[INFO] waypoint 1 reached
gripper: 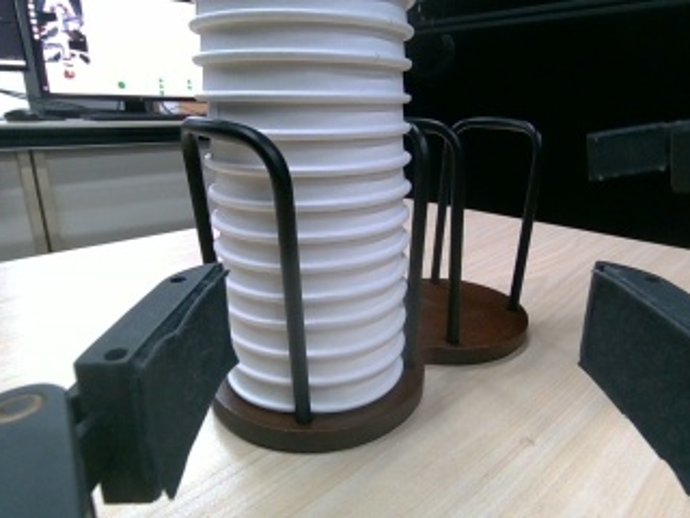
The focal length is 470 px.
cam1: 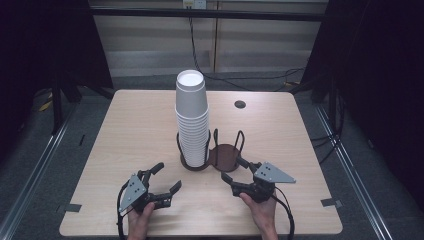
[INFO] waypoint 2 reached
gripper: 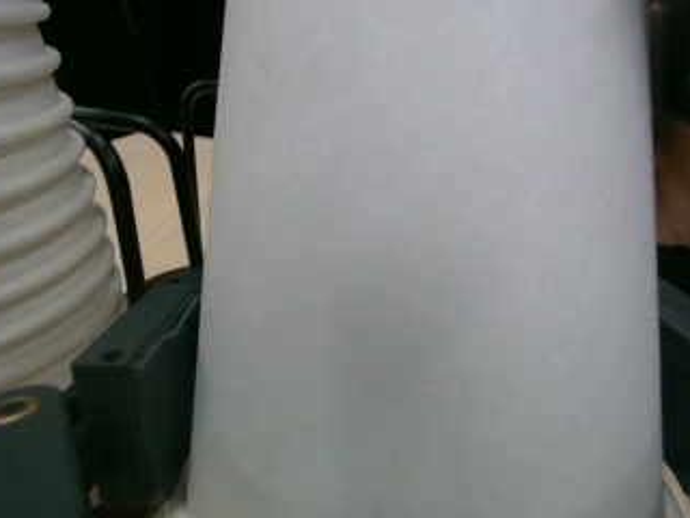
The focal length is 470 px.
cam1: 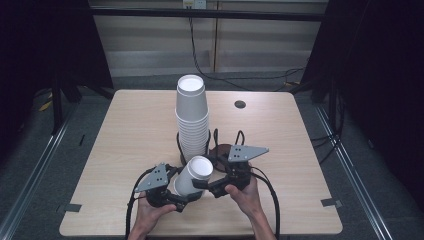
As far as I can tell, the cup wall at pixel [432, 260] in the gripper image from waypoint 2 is 0.054m from the camera.
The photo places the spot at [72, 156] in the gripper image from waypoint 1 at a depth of 1.311m.
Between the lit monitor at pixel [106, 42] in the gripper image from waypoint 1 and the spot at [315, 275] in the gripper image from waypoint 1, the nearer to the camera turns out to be the spot at [315, 275] in the gripper image from waypoint 1.
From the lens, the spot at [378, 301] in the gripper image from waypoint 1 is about 0.194m away.
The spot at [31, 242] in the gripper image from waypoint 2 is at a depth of 0.121m.
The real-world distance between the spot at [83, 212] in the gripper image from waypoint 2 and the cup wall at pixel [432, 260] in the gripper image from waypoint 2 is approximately 0.123m.
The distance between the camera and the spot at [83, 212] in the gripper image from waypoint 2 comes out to 0.140m.
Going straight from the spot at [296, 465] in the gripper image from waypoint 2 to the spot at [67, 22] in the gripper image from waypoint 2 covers 1.461m.
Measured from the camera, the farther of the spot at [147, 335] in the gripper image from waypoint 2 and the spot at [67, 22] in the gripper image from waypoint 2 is the spot at [67, 22] in the gripper image from waypoint 2.
